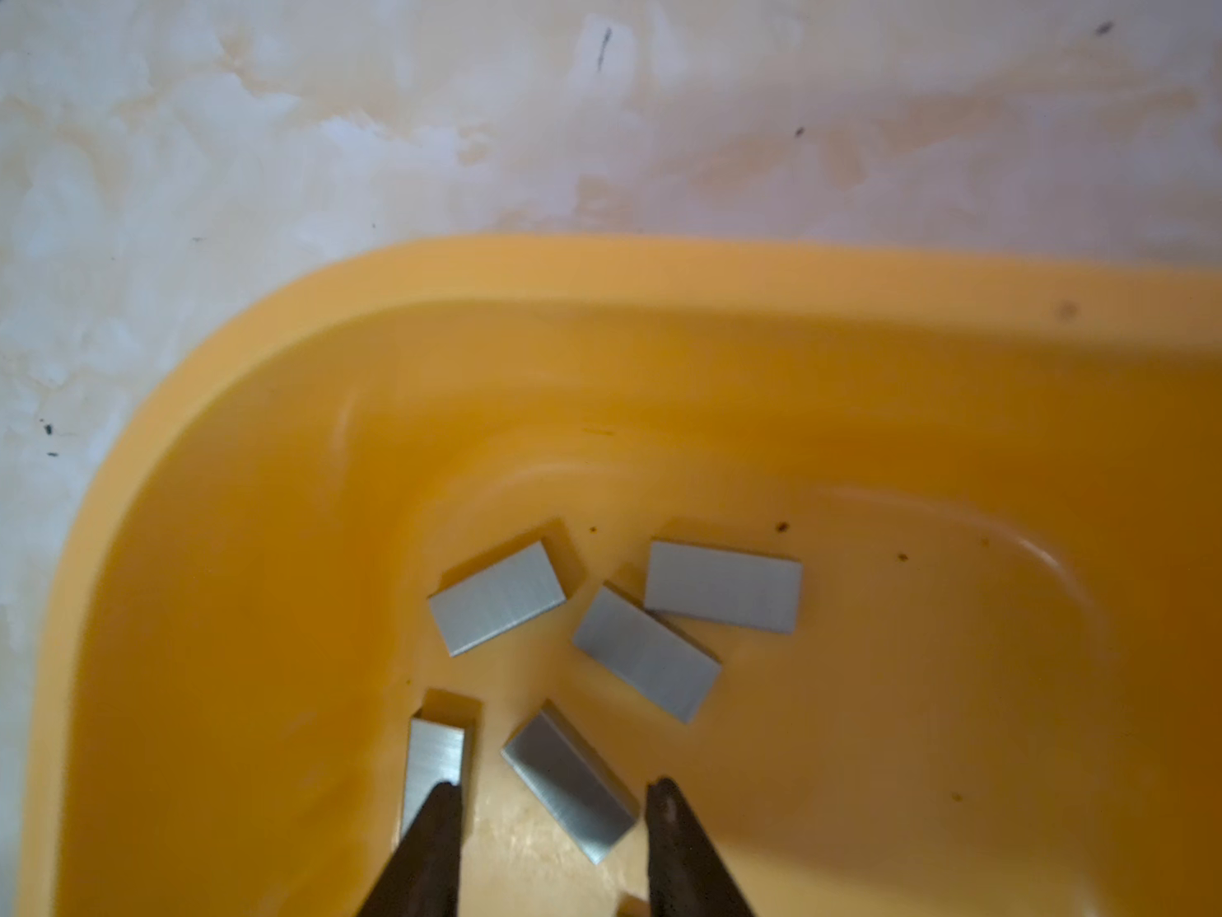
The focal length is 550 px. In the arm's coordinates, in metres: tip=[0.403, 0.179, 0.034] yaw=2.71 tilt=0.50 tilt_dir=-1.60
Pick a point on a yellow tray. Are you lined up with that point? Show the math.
Yellow tray: at (1012, 780)
Where the gripper would land: (561, 762)
Error right in the image: about 0.080 m
Error up in the image: about 0.003 m
Image right, in the arm's axes = (cos(yaw), sin(yaw)) = (cos(2.71), sin(2.71)) = (-0.908, 0.418)
Image up, in the arm's axes = (-sin(yaw), cos(yaw)) = (-0.418, -0.908)
Move = error right * image right + error up * image up = 0.080 * (-0.908, 0.418) + 0.003 * (-0.418, -0.908) = (-0.074, 0.031) m
Goal = tip + move = (0.403, 0.179) + (-0.074, 0.031) = (0.329, 0.210) m
Length of the move = sqrt((-0.074)^2 + 0.031^2) = 0.080 m
Lined up (within 0.02 m)? 0.080 >= 0.02, so no
